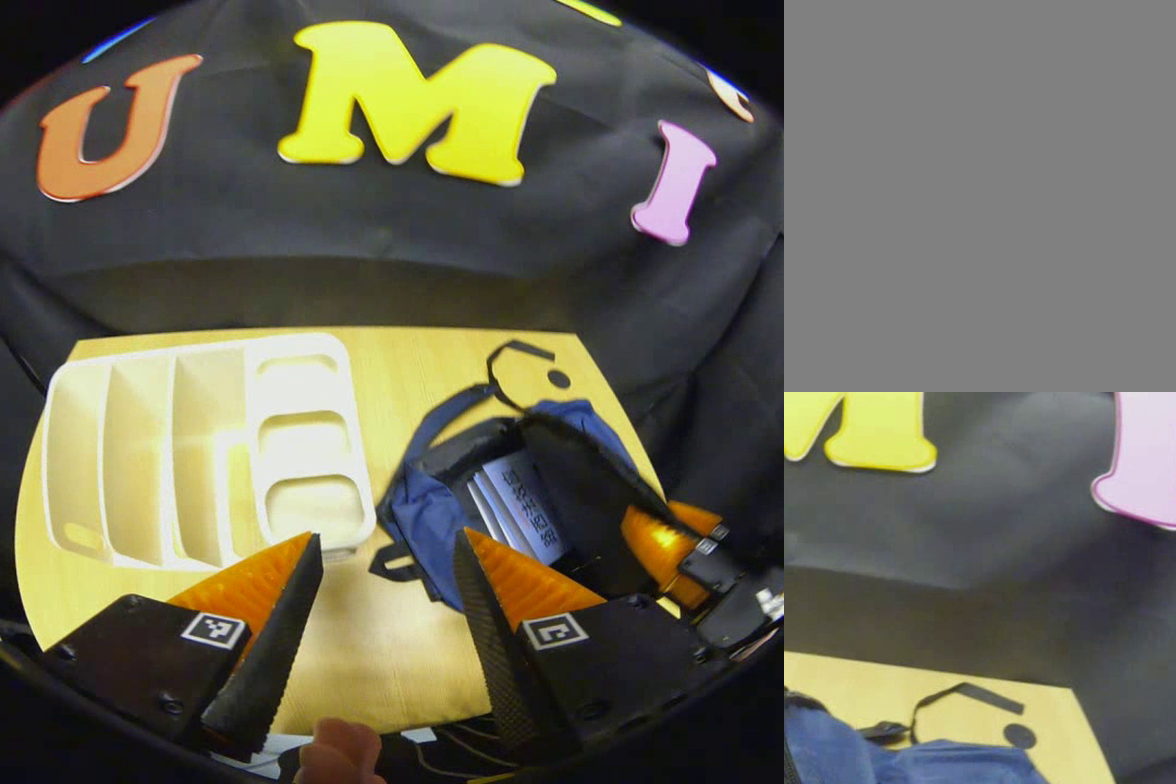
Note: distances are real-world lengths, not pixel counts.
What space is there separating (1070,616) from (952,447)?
32.8 centimetres

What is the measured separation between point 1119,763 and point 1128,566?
18.04 inches

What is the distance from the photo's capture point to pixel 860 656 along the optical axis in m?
0.66

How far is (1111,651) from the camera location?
2.175 ft

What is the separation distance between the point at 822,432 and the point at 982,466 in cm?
22.1

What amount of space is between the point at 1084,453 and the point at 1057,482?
69mm

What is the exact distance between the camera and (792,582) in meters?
0.58

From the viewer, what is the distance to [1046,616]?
0.64 metres

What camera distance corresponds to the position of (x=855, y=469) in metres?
0.54

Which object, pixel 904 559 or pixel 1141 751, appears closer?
pixel 904 559

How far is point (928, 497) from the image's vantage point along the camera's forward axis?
0.55 meters

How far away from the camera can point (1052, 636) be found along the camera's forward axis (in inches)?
25.80

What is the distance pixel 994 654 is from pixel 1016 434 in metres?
0.40

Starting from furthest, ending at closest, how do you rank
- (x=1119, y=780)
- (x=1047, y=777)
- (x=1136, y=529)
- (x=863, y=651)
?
(x=1119, y=780) > (x=863, y=651) > (x=1136, y=529) > (x=1047, y=777)

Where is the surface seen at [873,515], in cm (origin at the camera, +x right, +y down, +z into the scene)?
(-14.1, -12.1, 55.7)

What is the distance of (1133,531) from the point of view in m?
0.58

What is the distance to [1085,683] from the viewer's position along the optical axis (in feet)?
2.28

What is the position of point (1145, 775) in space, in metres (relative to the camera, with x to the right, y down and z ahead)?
(0.400, 0.404, 0.751)

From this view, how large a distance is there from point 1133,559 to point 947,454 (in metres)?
0.31

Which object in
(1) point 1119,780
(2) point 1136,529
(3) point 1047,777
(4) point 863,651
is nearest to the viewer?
(3) point 1047,777

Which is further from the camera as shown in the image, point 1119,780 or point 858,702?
point 1119,780

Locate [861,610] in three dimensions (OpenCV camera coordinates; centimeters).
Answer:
(-18.4, 3.8, 61.2)

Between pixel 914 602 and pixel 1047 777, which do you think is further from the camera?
pixel 914 602
